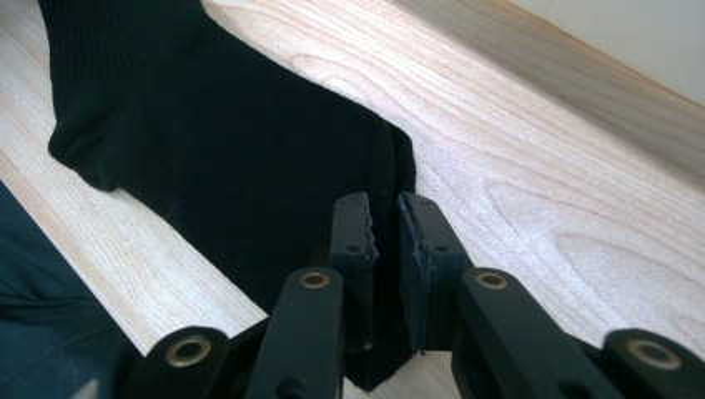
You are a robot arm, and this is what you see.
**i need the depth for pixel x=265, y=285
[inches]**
4.8

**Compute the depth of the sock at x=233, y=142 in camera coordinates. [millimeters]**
147

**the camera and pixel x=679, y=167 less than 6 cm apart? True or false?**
False.

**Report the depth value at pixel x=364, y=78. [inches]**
5.8

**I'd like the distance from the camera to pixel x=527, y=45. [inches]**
5.4

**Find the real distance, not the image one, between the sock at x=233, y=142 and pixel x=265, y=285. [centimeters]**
6.1

